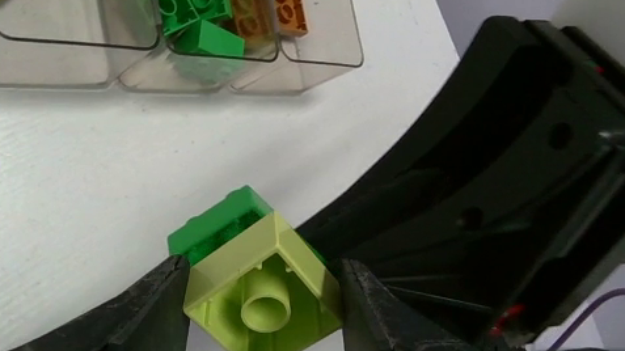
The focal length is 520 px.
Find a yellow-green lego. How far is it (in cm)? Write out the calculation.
Location: (264, 296)
Edges: (212, 335), (319, 259)
Size in pixels = √((319 - 212)² + (335 - 259)²) = 131 px
Physical size ≈ 3.5 cm
Depth = focal length · physical size / size in pixels = 520 · 3.5 / 131 = 13.9 cm
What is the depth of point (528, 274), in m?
0.159
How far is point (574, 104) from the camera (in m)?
0.130
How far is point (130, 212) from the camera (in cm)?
29.7
